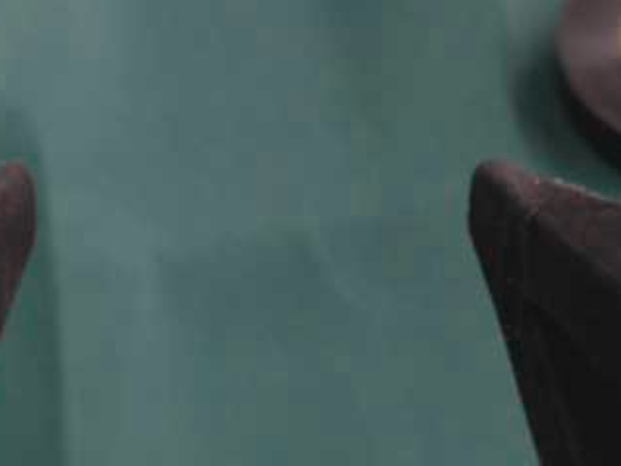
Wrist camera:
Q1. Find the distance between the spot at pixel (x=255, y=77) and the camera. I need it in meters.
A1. 0.363 m

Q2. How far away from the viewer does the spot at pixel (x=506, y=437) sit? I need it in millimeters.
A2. 317 mm

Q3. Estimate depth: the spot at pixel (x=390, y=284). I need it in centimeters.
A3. 33.5 cm

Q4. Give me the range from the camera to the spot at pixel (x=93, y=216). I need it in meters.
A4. 0.350 m

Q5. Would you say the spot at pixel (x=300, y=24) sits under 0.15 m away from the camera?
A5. no

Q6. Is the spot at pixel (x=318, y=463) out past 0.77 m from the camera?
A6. no

